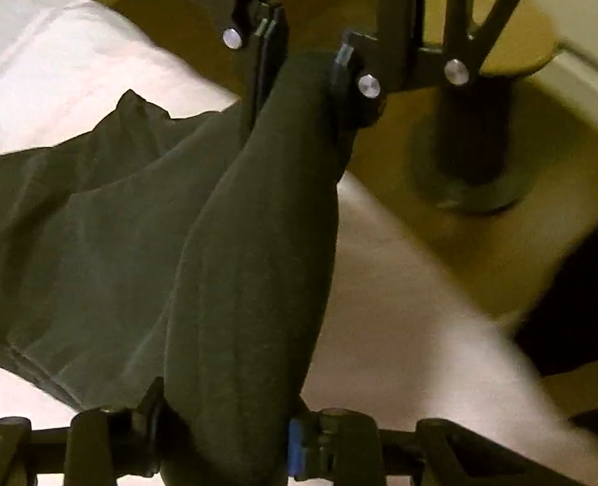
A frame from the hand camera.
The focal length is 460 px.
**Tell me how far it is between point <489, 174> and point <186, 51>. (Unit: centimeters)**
Roughly 109.3 cm.

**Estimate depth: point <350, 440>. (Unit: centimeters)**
Roughly 8.7 cm.

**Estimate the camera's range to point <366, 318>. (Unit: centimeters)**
Roughly 29.1 cm.

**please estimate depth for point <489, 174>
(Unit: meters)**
Roughly 1.046 m.

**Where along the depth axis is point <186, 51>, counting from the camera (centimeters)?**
Roughly 150.6 cm.

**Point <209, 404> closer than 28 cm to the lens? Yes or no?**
Yes.

